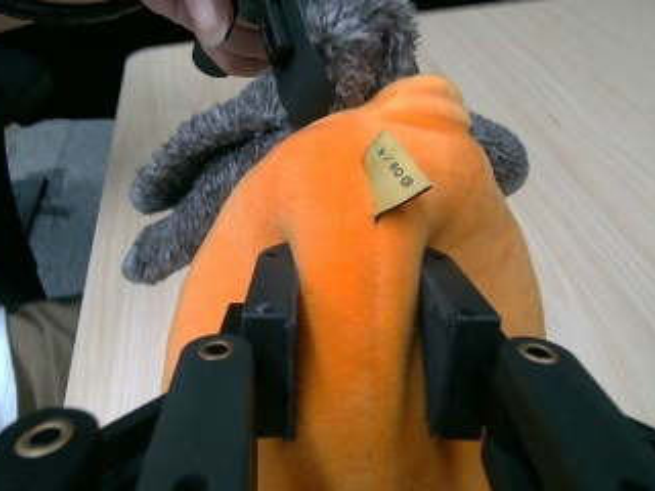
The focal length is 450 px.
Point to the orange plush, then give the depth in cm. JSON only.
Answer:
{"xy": [355, 219], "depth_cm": 8.2}

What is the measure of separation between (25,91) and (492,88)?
0.373 meters

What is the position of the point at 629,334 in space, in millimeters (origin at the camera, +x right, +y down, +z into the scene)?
(150, 45, 228)

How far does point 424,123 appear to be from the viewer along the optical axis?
93 mm

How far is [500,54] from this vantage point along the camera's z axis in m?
0.429

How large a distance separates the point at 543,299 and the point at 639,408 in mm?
63

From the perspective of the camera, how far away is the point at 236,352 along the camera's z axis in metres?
0.064

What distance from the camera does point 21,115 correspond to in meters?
0.320

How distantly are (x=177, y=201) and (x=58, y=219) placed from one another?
1.281m

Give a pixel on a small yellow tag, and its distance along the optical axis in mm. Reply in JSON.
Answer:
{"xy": [396, 174], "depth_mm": 81}

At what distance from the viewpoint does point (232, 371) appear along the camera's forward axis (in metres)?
0.060

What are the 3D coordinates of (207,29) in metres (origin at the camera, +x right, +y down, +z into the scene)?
(-0.044, -0.078, 0.159)

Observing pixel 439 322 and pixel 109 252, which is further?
pixel 109 252

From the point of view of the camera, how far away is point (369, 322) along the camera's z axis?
79 millimetres

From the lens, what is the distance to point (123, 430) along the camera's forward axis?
0.059 m

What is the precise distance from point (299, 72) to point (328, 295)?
0.249 feet

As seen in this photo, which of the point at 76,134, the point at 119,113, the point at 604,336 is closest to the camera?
the point at 604,336

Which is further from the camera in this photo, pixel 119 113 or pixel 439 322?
pixel 119 113

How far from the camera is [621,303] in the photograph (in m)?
0.240
